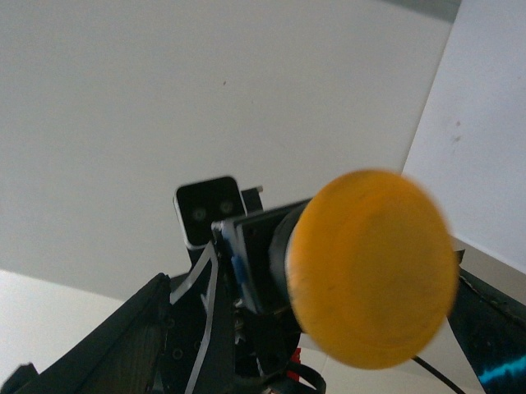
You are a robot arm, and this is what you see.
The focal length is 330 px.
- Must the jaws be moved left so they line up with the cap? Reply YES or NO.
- NO.
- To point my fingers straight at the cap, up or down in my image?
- Up.
